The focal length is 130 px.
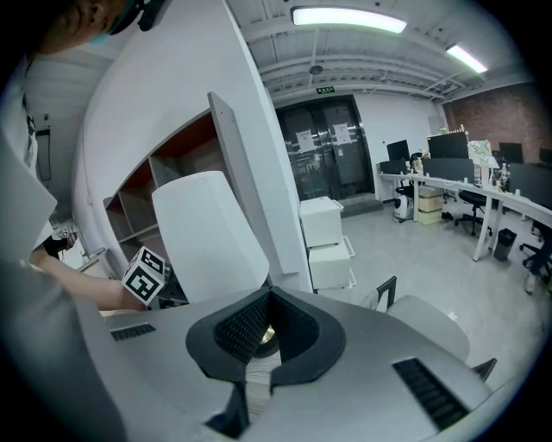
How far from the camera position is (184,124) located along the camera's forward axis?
0.825 feet

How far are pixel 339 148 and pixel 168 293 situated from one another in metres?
3.445

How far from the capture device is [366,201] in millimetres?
2672

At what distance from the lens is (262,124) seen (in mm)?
350

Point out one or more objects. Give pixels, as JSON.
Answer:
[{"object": "shade", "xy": [211, 237]}]

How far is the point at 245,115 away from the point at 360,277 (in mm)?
1551

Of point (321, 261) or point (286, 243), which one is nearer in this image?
point (286, 243)

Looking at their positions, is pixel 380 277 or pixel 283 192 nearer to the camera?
pixel 283 192

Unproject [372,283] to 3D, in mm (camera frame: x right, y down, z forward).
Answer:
(943, 607, 1013)

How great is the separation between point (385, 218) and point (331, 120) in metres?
2.427

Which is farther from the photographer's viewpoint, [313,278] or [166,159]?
[313,278]

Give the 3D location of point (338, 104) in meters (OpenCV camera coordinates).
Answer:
(1.502, -2.690, 2.274)

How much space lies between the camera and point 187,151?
1.277ft

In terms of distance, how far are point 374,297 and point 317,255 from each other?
1.550 ft

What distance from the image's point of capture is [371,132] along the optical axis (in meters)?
2.248

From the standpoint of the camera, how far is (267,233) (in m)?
0.421

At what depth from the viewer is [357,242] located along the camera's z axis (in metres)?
1.684

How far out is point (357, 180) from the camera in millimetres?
2719
